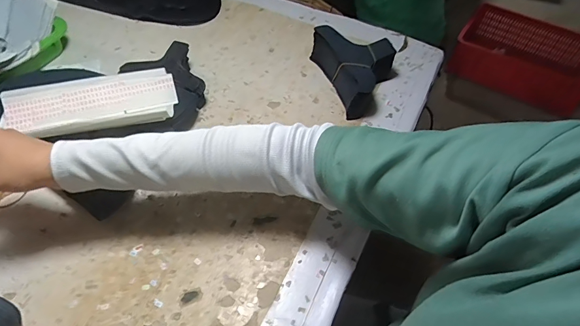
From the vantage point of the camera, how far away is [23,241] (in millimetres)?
415

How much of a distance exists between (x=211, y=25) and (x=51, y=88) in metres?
0.283

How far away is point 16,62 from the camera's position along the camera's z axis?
0.511m

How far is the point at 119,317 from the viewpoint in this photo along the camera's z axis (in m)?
0.372

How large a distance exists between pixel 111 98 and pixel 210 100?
135 mm

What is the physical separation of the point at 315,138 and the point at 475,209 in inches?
6.23

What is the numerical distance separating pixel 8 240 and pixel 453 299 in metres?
0.448

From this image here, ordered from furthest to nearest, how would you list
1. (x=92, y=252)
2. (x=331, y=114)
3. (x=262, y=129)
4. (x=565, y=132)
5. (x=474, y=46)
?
(x=474, y=46) → (x=331, y=114) → (x=92, y=252) → (x=262, y=129) → (x=565, y=132)

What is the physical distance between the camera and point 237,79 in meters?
0.580

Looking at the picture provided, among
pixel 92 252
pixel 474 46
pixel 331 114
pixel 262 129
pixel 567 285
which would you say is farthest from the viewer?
pixel 474 46

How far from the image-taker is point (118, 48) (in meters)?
0.613

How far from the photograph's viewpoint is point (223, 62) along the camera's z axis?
23.71 inches

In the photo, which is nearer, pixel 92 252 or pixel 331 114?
pixel 92 252

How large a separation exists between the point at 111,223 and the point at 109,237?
18mm

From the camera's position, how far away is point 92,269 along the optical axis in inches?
15.76

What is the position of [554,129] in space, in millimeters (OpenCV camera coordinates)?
(157, -20, 227)

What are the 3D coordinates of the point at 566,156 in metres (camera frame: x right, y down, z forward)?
(0.148, -0.004, 0.205)

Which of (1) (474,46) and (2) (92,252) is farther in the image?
(1) (474,46)

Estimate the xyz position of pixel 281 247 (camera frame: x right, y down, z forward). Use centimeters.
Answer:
(-1.0, 9.5, 42.3)

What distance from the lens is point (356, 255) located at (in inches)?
16.43

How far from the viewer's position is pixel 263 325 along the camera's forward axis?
37.2 cm

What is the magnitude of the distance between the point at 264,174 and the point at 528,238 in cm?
22.1

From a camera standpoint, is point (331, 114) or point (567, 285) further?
point (331, 114)
